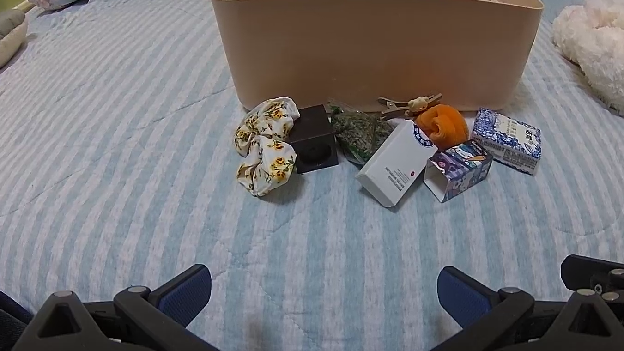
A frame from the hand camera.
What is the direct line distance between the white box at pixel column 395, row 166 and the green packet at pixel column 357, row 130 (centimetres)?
4.0 cm.

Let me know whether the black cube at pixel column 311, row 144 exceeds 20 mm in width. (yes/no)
Yes.

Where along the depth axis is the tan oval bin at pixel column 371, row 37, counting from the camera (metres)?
0.242 m.

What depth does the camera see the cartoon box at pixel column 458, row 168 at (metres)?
0.231 m.

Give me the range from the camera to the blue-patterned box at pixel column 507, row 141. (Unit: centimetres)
25.5 cm.

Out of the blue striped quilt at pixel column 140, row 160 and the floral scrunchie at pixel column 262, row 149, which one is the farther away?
The blue striped quilt.

